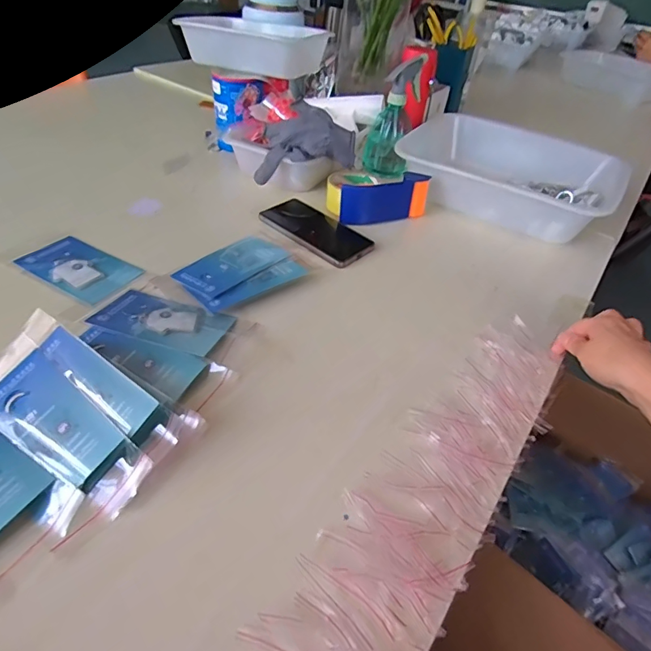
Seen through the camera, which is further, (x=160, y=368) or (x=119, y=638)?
(x=160, y=368)

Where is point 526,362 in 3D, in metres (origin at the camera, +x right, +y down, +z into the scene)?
(0.217, 0.040, 0.480)

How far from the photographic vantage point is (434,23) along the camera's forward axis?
3.357ft

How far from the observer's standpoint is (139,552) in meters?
0.31

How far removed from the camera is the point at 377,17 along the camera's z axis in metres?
0.80

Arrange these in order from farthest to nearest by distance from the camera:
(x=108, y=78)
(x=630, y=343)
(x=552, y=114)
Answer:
(x=552, y=114) > (x=108, y=78) > (x=630, y=343)

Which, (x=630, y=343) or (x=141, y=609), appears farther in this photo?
(x=630, y=343)

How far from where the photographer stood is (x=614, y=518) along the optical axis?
36.47 inches

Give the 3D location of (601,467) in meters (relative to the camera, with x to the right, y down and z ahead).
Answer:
(0.660, 0.339, 1.062)

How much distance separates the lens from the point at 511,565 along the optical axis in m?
0.68

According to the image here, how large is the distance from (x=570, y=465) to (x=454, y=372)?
0.72 metres

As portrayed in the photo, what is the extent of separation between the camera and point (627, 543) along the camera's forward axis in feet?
2.93

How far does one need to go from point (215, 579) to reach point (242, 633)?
0.04 metres

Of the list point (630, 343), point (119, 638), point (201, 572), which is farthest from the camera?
point (630, 343)

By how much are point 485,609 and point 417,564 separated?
0.48 meters

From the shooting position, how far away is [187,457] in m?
0.37

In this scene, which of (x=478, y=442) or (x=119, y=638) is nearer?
(x=119, y=638)

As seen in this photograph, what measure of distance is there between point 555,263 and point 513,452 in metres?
0.35

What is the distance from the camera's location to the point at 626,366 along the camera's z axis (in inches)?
15.53

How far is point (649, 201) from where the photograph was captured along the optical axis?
1791 mm

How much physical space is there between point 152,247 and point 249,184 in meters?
0.22

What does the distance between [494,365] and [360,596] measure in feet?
0.90

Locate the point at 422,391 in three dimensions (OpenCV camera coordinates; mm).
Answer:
(96, 65, 436)
